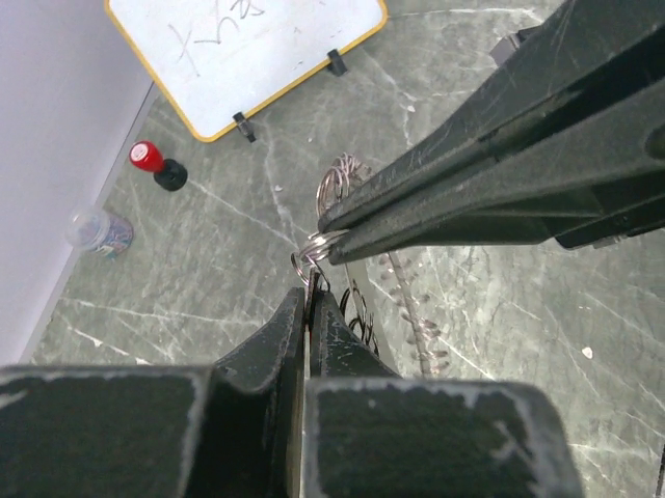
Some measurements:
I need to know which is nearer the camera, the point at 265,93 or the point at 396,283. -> the point at 396,283
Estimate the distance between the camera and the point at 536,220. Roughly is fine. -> 133mm
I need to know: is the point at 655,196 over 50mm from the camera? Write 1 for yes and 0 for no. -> 1
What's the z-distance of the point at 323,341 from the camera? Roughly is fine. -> 95mm
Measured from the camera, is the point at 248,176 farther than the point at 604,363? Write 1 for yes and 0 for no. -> 1
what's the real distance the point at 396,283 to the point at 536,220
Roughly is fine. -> 321mm
